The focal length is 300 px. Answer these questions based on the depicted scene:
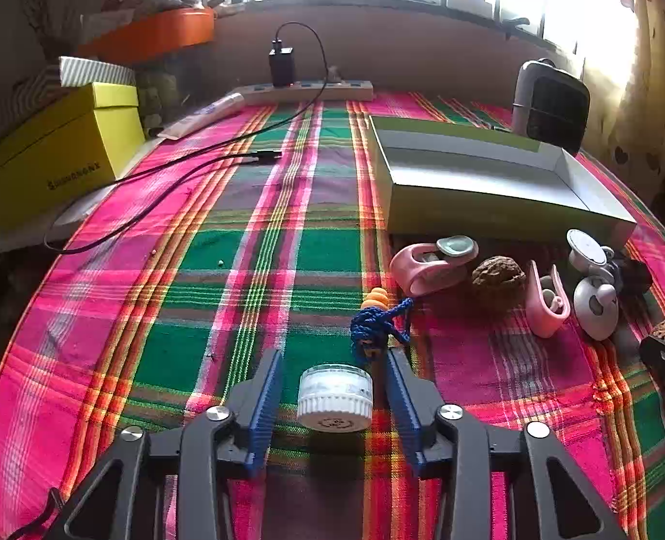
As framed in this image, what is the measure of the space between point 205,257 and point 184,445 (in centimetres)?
13.4

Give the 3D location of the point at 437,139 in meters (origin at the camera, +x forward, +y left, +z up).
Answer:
(0.272, -0.107, 0.134)

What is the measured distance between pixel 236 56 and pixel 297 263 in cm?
59.3

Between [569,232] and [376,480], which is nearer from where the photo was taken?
[376,480]

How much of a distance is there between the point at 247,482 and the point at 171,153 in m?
0.350

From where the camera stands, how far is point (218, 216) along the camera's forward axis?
20.5 centimetres

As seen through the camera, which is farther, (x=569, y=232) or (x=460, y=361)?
(x=569, y=232)

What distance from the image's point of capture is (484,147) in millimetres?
271

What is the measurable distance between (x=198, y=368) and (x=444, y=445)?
4.29 inches

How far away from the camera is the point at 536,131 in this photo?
30.0 cm

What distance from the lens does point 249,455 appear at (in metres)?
0.065

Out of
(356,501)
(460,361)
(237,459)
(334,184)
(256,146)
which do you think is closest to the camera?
(237,459)

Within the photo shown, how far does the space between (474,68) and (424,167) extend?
509mm

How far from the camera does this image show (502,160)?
10.99 inches

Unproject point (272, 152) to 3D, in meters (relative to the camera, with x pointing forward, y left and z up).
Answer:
(0.268, 0.057, 0.113)

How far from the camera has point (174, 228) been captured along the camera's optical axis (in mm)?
198

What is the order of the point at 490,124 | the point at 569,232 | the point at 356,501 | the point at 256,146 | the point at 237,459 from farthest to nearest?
the point at 490,124, the point at 256,146, the point at 569,232, the point at 356,501, the point at 237,459

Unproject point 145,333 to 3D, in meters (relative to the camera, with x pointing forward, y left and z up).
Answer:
(0.135, 0.101, -0.034)

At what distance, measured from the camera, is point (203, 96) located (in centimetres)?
51.9

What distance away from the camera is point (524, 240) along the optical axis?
0.181 m

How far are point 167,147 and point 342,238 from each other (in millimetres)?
293

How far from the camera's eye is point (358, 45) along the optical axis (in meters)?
0.497

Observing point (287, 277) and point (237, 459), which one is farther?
point (287, 277)
